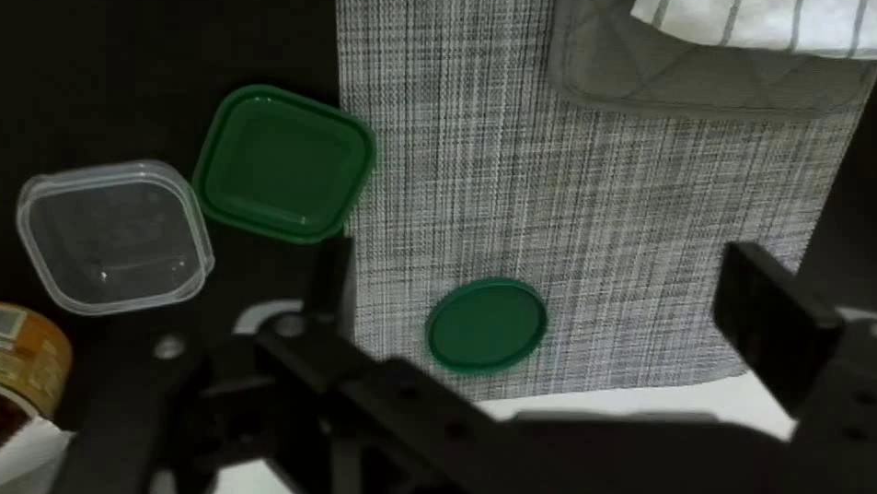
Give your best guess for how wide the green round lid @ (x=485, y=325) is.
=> I'd say 8.7 cm.
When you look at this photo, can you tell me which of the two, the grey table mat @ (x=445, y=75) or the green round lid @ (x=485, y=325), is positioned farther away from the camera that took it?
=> It would be the green round lid.
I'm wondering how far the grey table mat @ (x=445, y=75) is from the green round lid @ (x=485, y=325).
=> My estimate is 19.5 cm.
